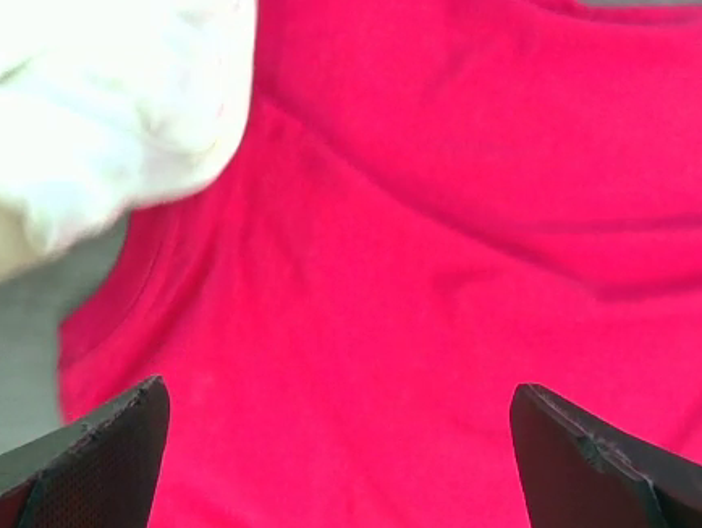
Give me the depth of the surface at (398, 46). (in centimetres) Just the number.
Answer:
36.0
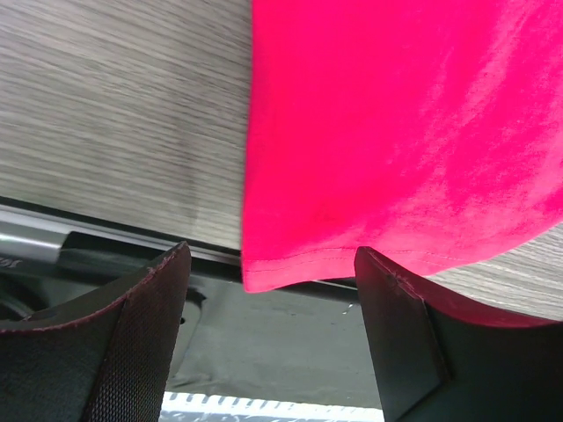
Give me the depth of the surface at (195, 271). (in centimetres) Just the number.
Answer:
17.2
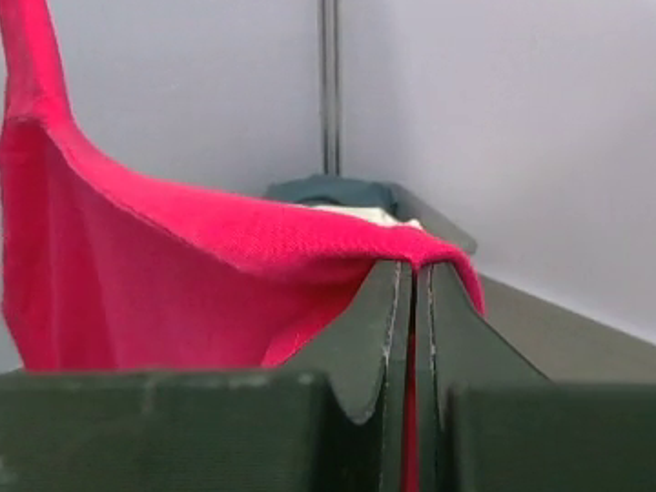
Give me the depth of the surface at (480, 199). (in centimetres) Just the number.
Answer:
110.9
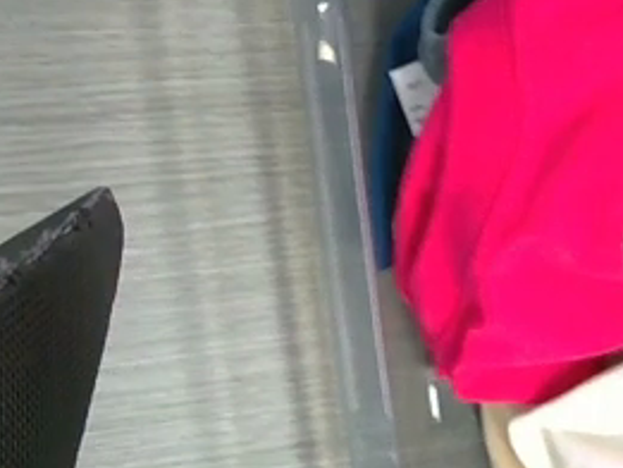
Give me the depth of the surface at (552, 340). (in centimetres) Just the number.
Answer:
28.8
